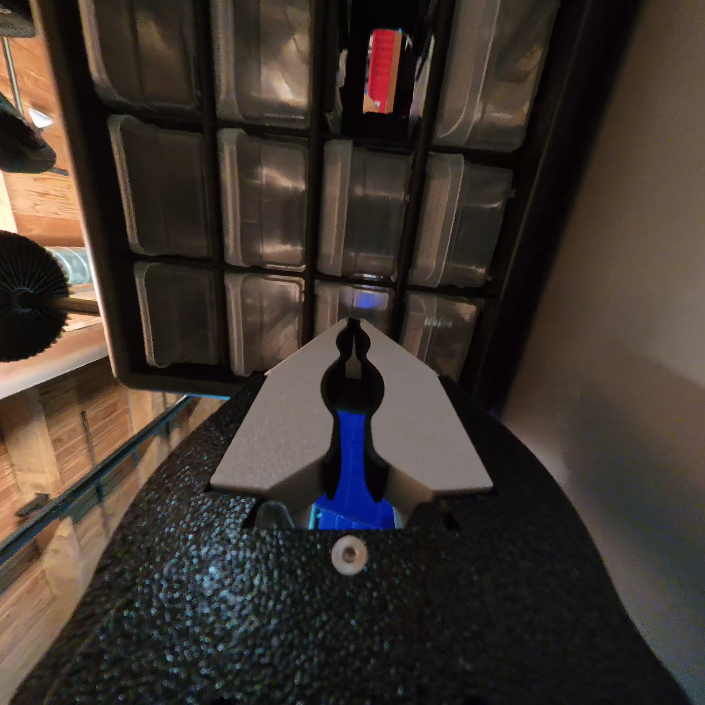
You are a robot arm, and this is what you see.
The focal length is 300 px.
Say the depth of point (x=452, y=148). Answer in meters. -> Close to 0.126 meters.
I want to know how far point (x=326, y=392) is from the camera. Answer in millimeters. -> Looks like 96 millimeters.
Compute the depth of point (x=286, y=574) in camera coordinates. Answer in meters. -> About 0.048 meters from the camera.
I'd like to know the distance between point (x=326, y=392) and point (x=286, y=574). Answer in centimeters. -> Estimated: 5.3 centimeters.
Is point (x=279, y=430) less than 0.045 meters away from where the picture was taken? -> No
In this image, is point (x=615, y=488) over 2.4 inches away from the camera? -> Yes
